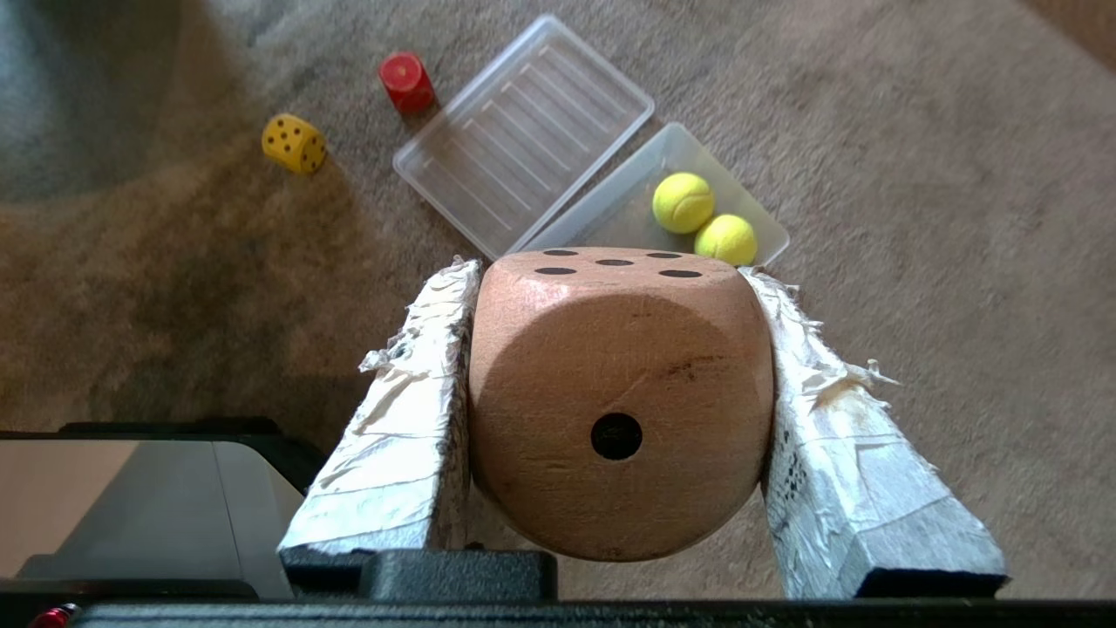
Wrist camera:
Which of the shallow frosted translucent plastic box at (536,123) or the yellow die at (292,142) would a compact lightbox more easily hold for photographing?
the yellow die
Suppose the robot's fingers can barely span the shallow frosted translucent plastic box at (536,123). Would they span the yellow die at (292,142)?
yes
If the camera were level and pointing due south, would the yellow die at (292,142) be toward the west or east?
east
